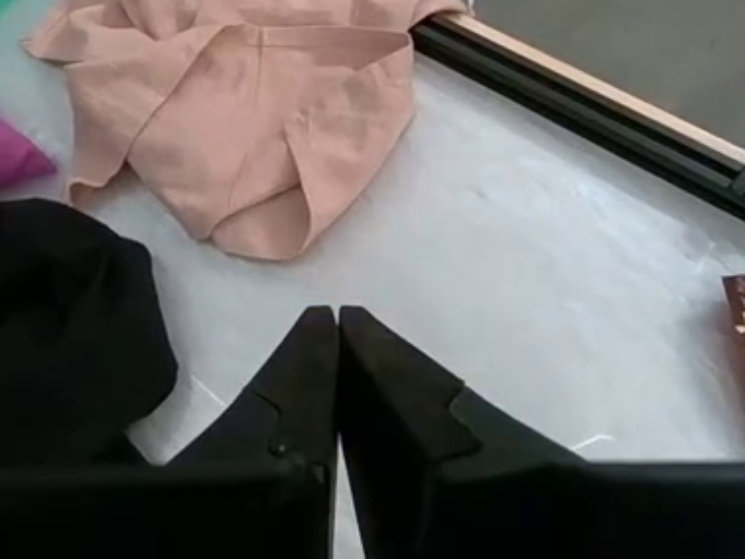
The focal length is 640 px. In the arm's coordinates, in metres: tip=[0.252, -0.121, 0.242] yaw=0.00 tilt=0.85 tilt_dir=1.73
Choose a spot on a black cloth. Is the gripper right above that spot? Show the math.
Black cloth: at (42, 341)
Spot straight below the gripper: (390, 480)
Gap right in the picture ≈ -0.174 m
Gap up in the picture ≈ 0.065 m
Picture right, in the arm's axes = (cos(yaw), sin(yaw)) = (cos(0.00), sin(0.00)) = (1.000, 0.000)
Picture up, in the arm's axes = (-sin(yaw), cos(yaw)) = (0.000, 1.000)
Move = gap right × picture right + gap up × picture up = -0.174 × (1.000, 0.000) + 0.065 × (0.000, 1.000) = (-0.174, 0.065) m
Goal = tip + move = (0.252, -0.121) + (-0.174, 0.065) = (0.078, -0.056) m
Length of the move = √((-0.174)² + 0.065²) = 0.186 m
Lined up (within 0.02 m)? 0.186 ≥ 0.02, so no
